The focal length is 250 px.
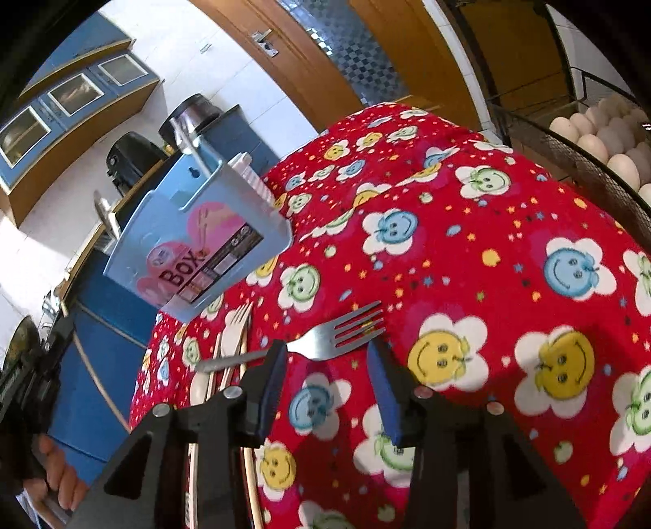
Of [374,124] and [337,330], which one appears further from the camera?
[374,124]

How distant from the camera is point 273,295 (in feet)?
0.628

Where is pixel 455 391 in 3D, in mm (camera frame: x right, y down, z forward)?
(50, 43, 82)

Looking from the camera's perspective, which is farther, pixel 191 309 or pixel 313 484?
pixel 191 309

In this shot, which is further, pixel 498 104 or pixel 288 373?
pixel 498 104

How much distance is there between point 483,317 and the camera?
90 millimetres

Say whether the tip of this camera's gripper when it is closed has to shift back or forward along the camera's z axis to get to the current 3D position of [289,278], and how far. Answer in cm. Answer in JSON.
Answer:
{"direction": "forward", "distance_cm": 5.7}

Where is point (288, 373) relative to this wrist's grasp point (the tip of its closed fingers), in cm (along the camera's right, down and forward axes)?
(-2.4, 1.9, 1.5)

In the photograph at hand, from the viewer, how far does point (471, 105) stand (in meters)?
0.890

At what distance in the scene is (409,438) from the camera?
63 millimetres

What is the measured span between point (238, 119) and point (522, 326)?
1483mm

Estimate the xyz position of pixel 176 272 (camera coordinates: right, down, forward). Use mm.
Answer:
(-153, -11, 222)

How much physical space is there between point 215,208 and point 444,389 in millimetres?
210

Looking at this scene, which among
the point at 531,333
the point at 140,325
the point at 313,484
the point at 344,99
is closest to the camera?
the point at 531,333

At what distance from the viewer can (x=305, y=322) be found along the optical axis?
16.0 cm

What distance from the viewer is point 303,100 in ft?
3.373

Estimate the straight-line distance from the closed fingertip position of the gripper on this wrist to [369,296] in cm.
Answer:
3.8

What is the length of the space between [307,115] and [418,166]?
1208mm

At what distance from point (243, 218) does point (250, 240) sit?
0.076 feet

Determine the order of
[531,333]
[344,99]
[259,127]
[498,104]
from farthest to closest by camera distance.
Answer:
[259,127] → [344,99] → [498,104] → [531,333]

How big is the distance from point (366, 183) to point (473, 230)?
12.3cm

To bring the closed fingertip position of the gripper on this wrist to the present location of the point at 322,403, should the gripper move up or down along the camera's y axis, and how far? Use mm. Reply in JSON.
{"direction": "down", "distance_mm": 25}

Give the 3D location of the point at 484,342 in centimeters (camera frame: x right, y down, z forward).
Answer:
(6.4, 2.4, 8.4)

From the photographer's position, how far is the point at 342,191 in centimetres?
24.1

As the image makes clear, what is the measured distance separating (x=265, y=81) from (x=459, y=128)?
4.175ft

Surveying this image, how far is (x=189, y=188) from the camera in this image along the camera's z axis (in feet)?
0.742

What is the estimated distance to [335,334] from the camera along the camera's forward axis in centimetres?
13.6
